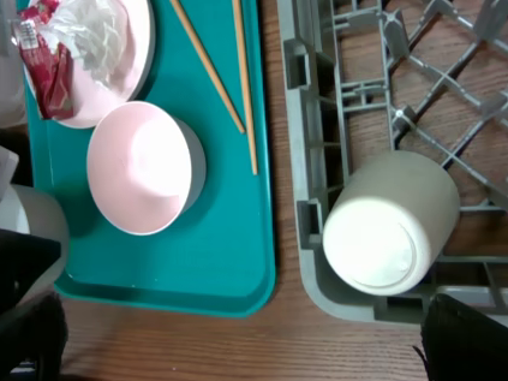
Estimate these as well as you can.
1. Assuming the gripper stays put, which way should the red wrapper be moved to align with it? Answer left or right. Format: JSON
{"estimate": "right"}
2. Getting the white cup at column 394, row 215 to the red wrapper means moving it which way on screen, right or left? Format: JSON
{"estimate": "left"}
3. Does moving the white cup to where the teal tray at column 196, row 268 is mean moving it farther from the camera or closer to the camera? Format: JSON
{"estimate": "farther"}
